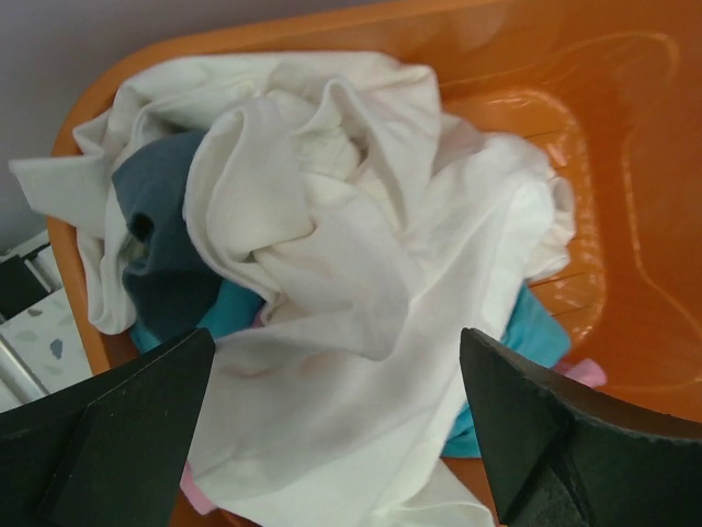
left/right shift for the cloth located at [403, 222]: Right: 0.030 metres.
